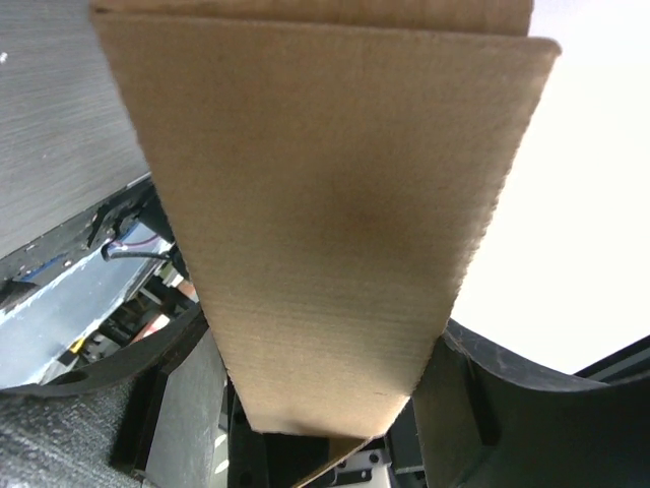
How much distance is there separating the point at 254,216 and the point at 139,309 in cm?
339.6

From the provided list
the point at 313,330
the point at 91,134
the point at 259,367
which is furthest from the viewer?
the point at 91,134

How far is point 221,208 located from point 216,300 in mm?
30

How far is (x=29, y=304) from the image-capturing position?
0.430 meters

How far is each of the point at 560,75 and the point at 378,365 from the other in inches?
26.85

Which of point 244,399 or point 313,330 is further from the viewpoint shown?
point 244,399

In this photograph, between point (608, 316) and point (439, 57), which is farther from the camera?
point (608, 316)

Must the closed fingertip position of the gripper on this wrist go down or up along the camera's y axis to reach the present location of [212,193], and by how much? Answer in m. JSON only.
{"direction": "up", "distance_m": 0.028}

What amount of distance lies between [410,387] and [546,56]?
10.0 cm

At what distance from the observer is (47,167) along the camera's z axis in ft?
0.925

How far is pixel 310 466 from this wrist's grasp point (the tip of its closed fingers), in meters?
0.119

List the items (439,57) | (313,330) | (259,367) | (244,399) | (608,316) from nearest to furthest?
(439,57), (313,330), (259,367), (244,399), (608,316)

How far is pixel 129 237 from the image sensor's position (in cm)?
56.5

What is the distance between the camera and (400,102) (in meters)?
0.055

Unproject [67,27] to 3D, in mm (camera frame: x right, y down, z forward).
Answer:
(-136, -115, 208)

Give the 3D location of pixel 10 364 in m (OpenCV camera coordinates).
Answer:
(-0.415, 0.156, 0.520)

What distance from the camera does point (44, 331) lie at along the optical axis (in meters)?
0.554

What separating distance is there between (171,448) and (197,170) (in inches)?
2.26

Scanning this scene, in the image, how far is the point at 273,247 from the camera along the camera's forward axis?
0.079 m

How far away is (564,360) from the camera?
0.821 m

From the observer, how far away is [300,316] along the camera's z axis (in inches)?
3.85

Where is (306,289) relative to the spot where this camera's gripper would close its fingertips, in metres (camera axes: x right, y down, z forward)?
(-0.001, -0.009, -0.060)

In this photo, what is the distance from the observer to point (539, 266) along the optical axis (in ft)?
2.434

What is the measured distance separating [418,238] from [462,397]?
0.034 metres

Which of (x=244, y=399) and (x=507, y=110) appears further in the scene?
(x=244, y=399)

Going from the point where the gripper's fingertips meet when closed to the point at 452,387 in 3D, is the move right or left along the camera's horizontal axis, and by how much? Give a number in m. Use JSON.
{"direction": "right", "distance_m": 0.031}

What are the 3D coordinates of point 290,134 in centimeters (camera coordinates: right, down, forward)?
(-0.5, -1.7, 6.1)
